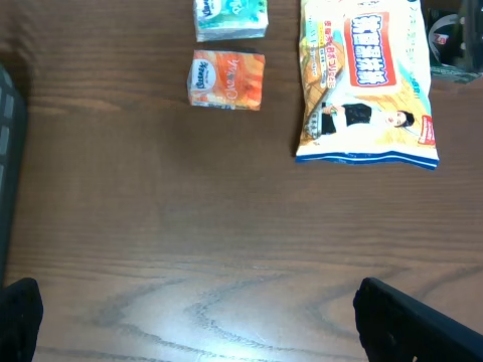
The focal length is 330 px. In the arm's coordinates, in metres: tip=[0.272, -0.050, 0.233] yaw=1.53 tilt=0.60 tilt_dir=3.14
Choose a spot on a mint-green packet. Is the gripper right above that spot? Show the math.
Mint-green packet: pixel (228, 19)
Where the gripper would land: (200, 248)
Gap right in the picture ≈ 0.029 m
Gap up in the picture ≈ 0.228 m
Picture right, in the arm's axes = (cos(yaw), sin(yaw)) = (cos(1.53), sin(1.53)) = (0.041, 0.999)
Picture up, in the arm's axes = (-sin(yaw), cos(yaw)) = (-0.999, 0.041)
Move = gap right × picture right + gap up × picture up = 0.029 × (0.041, 0.999) + 0.228 × (-0.999, 0.041) = (-0.227, 0.038) m
Target = tip + move = (0.272, -0.050) + (-0.227, 0.038) = (0.045, -0.012) m
Length of the move = √((-0.227)² + 0.038²) = 0.230 m
Lined up (within 0.02 m)? 0.230 ≥ 0.02, so no
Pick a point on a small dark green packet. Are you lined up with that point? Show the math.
Small dark green packet: pixel (441, 19)
Where the gripper would land: (200, 248)
Gap right in the picture ≈ 0.242 m
Gap up in the picture ≈ 0.228 m
Picture right, in the arm's axes = (cos(yaw), sin(yaw)) = (cos(1.53), sin(1.53)) = (0.041, 0.999)
Picture up, in the arm's axes = (-sin(yaw), cos(yaw)) = (-0.999, 0.041)
Move = gap right × picture right + gap up × picture up = 0.242 × (0.041, 0.999) + 0.228 × (-0.999, 0.041) = (-0.218, 0.251) m
Target = tip + move = (0.272, -0.050) + (-0.218, 0.251) = (0.054, 0.201) m
Length of the move = √((-0.218)² + 0.251²) = 0.332 m
Lined up (within 0.02 m)? 0.332 ≥ 0.02, so no
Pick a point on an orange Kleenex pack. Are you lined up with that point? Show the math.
Orange Kleenex pack: pixel (226, 71)
Where the gripper would land: (200, 248)
Gap right in the picture ≈ 0.027 m
Gap up in the picture ≈ 0.174 m
Picture right, in the arm's axes = (cos(yaw), sin(yaw)) = (cos(1.53), sin(1.53)) = (0.041, 0.999)
Picture up, in the arm's axes = (-sin(yaw), cos(yaw)) = (-0.999, 0.041)
Move = gap right × picture right + gap up × picture up = 0.027 × (0.041, 0.999) + 0.174 × (-0.999, 0.041) = (-0.173, 0.034) m
Target = tip + move = (0.272, -0.050) + (-0.173, 0.034) = (0.099, -0.016) m
Length of the move = √((-0.173)² + 0.034²) = 0.176 m
Lined up (within 0.02 m)? 0.176 ≥ 0.02, so no
